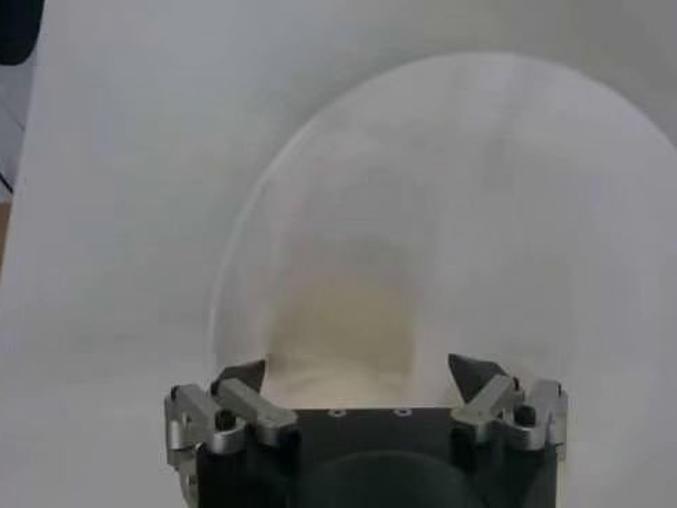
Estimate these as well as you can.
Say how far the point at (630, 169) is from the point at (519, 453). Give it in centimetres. Around 20.6 cm, point to point.
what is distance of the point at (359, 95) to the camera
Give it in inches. The point at (359, 95) sits about 9.2 in away.
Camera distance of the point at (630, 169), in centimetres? 26.9 cm.
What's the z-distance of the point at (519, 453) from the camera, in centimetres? The depth is 14.2 cm.
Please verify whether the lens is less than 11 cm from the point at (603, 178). no
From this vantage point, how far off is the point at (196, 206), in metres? Somewhere near 0.246 m.
